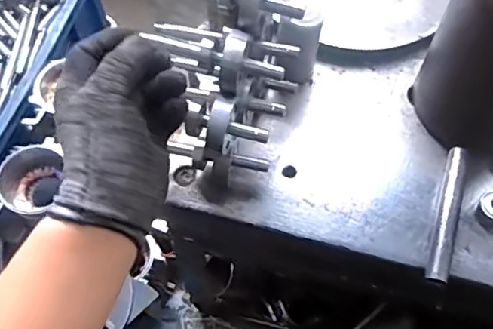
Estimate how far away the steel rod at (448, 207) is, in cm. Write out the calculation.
Edges: (459, 147), (436, 283)
Physical size ≈ 12.9 cm
Apparent size = sqrt((459 - 436)^2 + (283 - 147)^2) = 138 px
Focal length ≈ 550 px
Depth = focal length * physical size / apparent size = 550 * 12.9 / 138 = 51.4 cm
